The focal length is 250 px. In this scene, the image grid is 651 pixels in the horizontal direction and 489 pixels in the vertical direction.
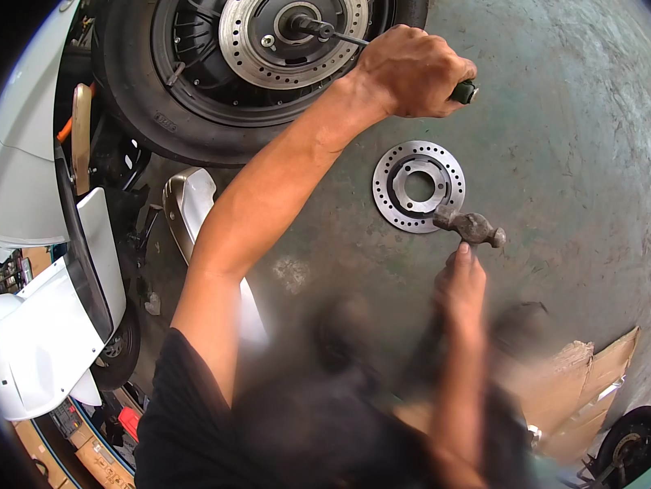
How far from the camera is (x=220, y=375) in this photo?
16.7 cm

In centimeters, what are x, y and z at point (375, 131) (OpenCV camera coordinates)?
(9.1, -21.9, 44.1)

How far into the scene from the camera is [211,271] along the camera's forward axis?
0.220 meters

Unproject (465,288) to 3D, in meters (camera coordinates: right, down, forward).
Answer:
(0.184, 0.057, 0.289)

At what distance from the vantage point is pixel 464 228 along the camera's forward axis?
0.312m

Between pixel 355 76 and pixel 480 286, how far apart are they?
301 millimetres

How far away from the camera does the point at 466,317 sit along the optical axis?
0.281 m

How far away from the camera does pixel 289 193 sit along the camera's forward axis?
0.732 ft

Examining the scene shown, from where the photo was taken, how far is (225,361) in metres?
0.179

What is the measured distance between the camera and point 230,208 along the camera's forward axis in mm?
216

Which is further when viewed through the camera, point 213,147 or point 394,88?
point 213,147

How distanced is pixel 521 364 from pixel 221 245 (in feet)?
2.199

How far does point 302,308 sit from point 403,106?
0.479m

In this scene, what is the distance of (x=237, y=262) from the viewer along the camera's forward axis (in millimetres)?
236

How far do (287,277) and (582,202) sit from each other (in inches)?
27.74

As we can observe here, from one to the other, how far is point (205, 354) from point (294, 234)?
1.270 feet

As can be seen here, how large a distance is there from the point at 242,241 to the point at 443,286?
10.96 inches

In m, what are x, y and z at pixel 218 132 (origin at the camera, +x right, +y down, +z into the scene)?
(-0.149, -0.153, 0.296)

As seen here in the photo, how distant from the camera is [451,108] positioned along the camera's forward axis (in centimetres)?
18.7
